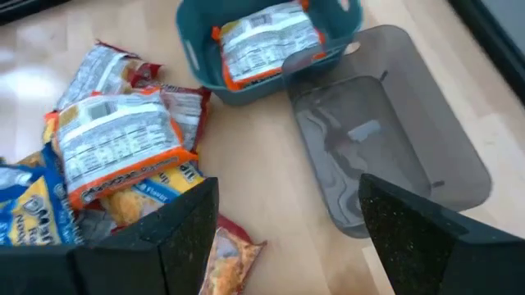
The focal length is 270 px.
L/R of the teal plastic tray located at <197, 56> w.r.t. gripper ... left
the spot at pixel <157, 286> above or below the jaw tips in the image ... below
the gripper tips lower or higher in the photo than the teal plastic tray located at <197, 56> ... lower
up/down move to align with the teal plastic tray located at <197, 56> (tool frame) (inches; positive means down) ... -2
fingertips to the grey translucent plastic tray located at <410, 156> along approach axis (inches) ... 8
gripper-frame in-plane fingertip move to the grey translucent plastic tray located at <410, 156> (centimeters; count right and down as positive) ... +16, +6
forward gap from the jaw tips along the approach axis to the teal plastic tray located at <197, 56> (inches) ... 10
